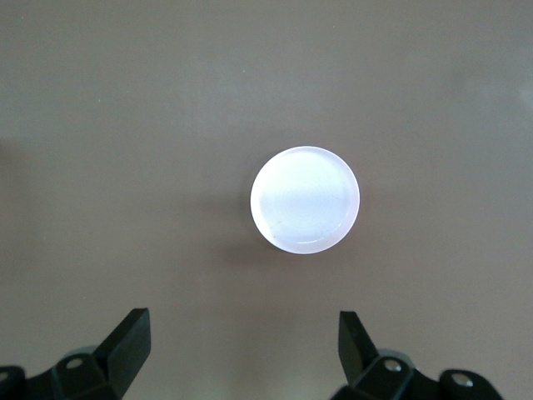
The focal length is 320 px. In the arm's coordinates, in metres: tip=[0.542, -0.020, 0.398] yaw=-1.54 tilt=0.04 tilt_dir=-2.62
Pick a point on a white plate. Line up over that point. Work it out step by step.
White plate: at (304, 199)
Spot straight below the gripper: (255, 201)
Gap right in the image ≈ 0.085 m
Gap up in the image ≈ 0.001 m
Image right, in the arm's axes = (cos(yaw), sin(yaw)) = (cos(-1.54), sin(-1.54)) = (0.031, -1.000)
Image up, in the arm's axes = (-sin(yaw), cos(yaw)) = (1.000, 0.031)
Move = gap right · image right + gap up · image up = 0.085 · (0.031, -1.000) + 0.001 · (1.000, 0.031) = (0.004, -0.085) m
Target = tip + move = (0.542, -0.020) + (0.004, -0.085) = (0.546, -0.105) m
Length of the move = √(0.004² + (-0.085)²) = 0.085 m
Lined up before moving (within 0.02 m)? 0.085 ≥ 0.02, so no
